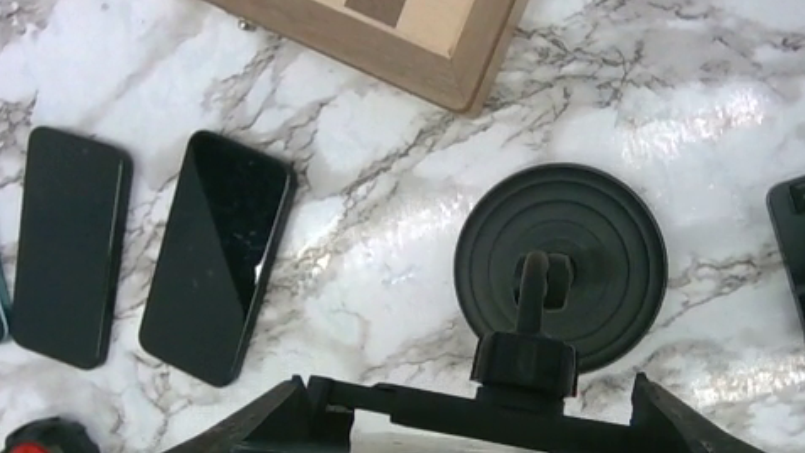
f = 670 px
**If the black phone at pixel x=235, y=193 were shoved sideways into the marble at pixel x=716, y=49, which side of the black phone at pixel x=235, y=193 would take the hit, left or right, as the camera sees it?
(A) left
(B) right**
(B)

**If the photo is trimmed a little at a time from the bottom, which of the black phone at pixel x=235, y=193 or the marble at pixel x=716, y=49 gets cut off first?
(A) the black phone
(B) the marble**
(A)

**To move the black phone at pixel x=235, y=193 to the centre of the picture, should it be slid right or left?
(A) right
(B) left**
(A)

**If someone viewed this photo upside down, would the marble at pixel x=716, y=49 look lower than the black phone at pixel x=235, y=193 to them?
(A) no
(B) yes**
(B)

